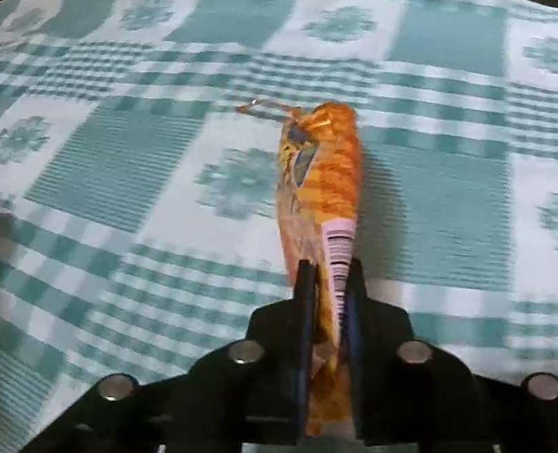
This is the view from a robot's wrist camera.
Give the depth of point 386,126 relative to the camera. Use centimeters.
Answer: 21.1
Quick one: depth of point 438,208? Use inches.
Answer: 7.0
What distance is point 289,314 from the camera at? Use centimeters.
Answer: 10.1
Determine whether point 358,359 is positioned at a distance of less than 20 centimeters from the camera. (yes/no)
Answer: Yes.
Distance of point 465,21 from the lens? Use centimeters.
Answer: 26.2
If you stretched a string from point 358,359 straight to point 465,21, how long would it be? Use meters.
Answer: 0.278
